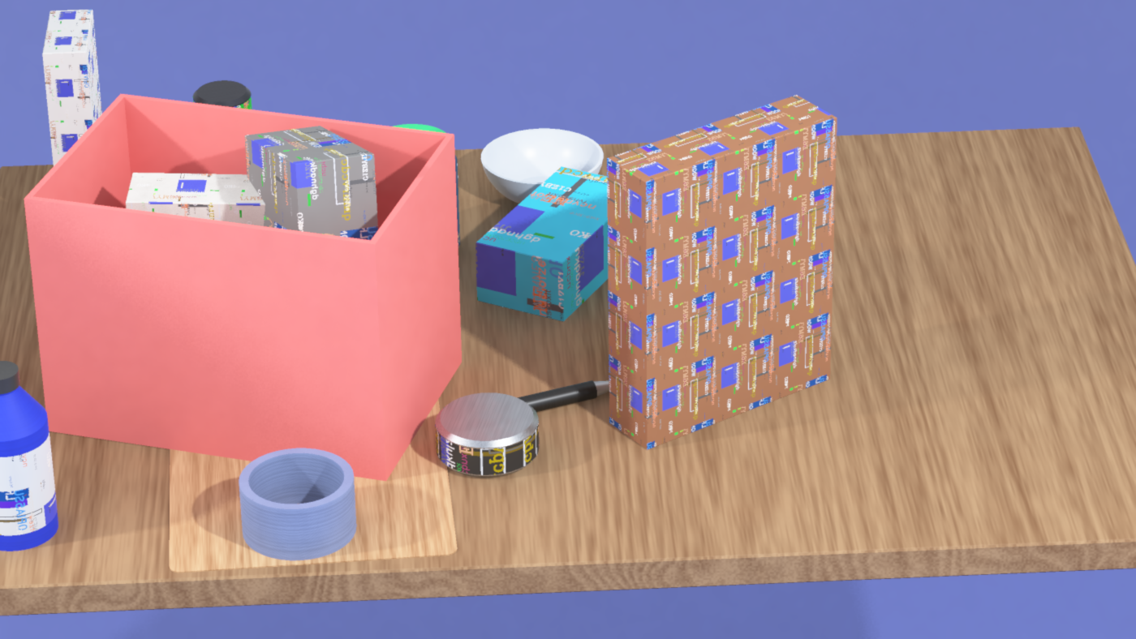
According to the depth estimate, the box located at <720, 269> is 2.85 m from the camera.
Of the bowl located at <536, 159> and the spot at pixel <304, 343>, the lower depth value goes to the spot at pixel <304, 343>.
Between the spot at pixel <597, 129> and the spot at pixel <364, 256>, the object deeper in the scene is the spot at pixel <597, 129>.
